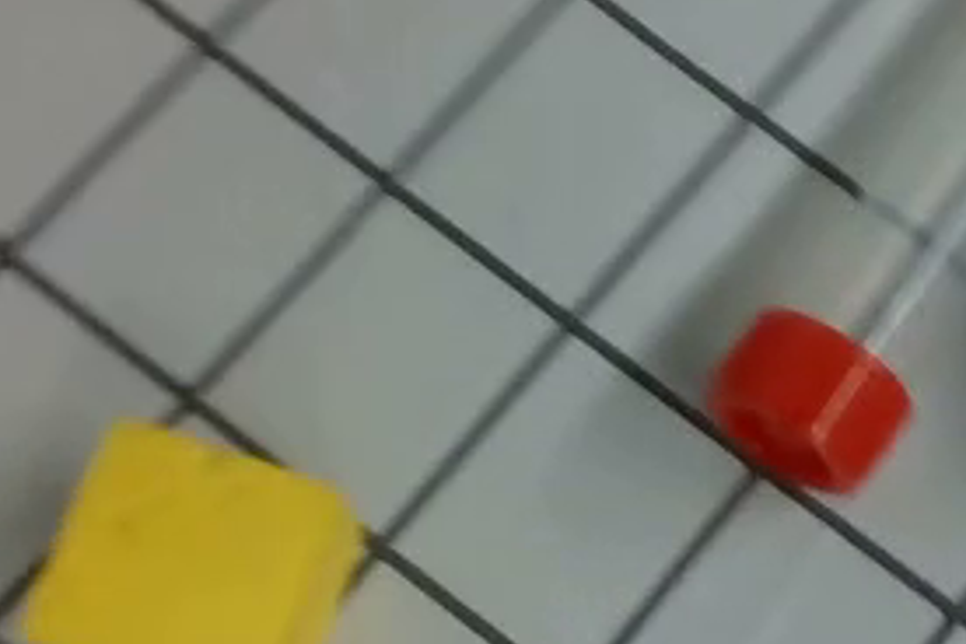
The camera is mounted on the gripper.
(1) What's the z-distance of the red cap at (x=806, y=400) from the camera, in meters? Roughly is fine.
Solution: 0.32 meters
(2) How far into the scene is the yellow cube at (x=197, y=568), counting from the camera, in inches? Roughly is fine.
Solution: 12 inches
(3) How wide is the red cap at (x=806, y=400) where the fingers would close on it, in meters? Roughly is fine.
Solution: 0.03 meters
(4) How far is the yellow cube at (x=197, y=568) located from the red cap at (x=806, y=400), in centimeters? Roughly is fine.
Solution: 9 centimeters
